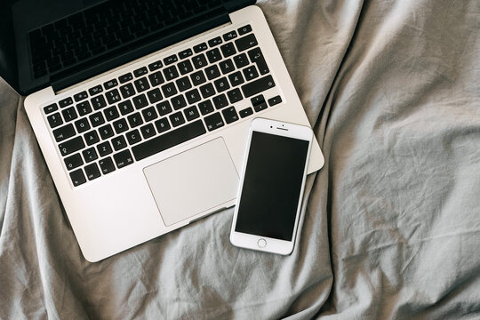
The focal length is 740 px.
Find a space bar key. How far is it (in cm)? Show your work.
Location: (168, 140)
Endpoints: (133, 154), (204, 125)
Size in pixels = √((204 - 133)² + (154 - 125)²) = 77 px
Physical size ≈ 9.1 cm
Depth = focal length × physical size / size in pixels = 740 × 9.1 / 77 = 87.5 cm
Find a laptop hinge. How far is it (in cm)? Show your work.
Location: (139, 50)
Endpoints: (52, 84), (228, 12)
Size in pixels = √((228 - 52)² + (84 - 12)²) = 190 px
Physical size ≈ 23.1 cm
Depth = focal length × physical size / size in pixels = 740 × 23.1 / 190 = 90.0 cm
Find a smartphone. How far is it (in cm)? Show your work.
Location: (271, 186)
Endpoints: (260, 250), (282, 122)
Size in pixels = √((282 - 260)² + (250 - 122)²) = 130 px
Physical size ≈ 15.8 cm
Depth = focal length × physical size / size in pixels = 740 × 15.8 / 130 = 89.9 cm
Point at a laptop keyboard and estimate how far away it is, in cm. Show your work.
Location: (161, 105)
Endpoints: (60, 148), (266, 62)
Size in pixels = √((266 - 60)² + (148 - 62)²) = 223 px
Physical size ≈ 27.0 cm
Depth = focal length × physical size / size in pixels = 740 × 27.0 / 223 = 89.6 cm
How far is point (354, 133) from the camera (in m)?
0.916
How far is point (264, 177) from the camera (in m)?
0.911
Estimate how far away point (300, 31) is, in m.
0.924
